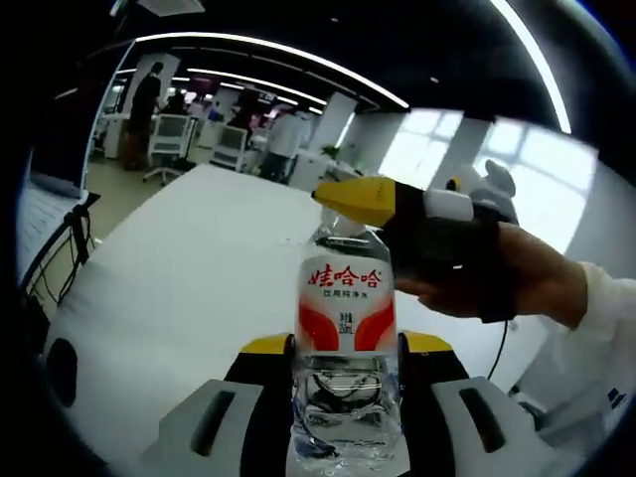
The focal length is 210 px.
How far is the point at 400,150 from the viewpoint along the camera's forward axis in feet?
12.990

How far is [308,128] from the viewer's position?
2.451 metres

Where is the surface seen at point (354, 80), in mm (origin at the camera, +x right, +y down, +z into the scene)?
(368, -3888, 3899)

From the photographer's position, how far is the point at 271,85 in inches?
166.00

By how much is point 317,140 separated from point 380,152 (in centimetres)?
176.3

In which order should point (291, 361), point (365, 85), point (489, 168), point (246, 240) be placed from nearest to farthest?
point (291, 361)
point (489, 168)
point (246, 240)
point (365, 85)

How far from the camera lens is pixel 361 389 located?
0.247 ft

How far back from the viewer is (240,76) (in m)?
3.690

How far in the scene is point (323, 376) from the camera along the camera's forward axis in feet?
0.258

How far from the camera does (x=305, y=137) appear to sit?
2.506 m

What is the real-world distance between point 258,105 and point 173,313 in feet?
11.034

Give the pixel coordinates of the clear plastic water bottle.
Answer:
(344, 328)

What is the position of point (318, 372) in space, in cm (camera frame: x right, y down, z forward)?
(-0.9, 5.6, 8.0)

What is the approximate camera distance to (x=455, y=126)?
2.755 metres

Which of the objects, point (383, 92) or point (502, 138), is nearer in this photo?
point (502, 138)

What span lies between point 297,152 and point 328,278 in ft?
10.360

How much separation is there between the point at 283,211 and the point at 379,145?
4640 mm

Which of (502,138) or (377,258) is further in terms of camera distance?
(502,138)
